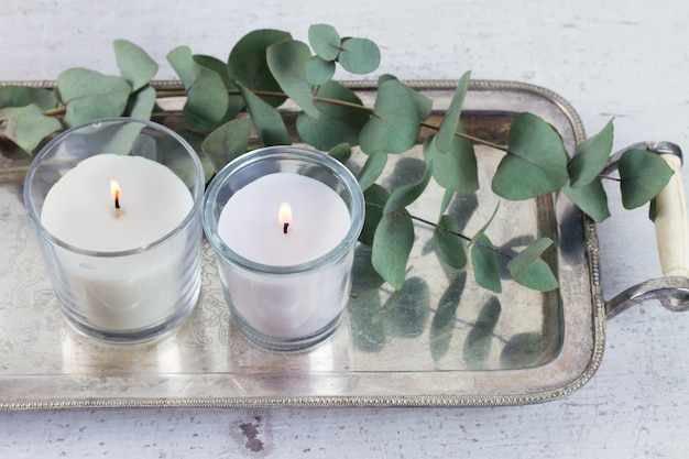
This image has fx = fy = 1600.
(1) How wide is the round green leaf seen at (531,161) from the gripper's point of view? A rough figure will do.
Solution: 4 cm
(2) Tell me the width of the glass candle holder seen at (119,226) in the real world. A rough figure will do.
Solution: 7 cm
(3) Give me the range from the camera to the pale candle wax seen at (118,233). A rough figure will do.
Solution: 71 cm
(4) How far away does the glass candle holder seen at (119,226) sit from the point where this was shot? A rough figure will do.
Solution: 71 cm
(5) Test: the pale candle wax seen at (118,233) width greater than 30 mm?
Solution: yes
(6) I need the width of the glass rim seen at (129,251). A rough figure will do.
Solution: 8 cm
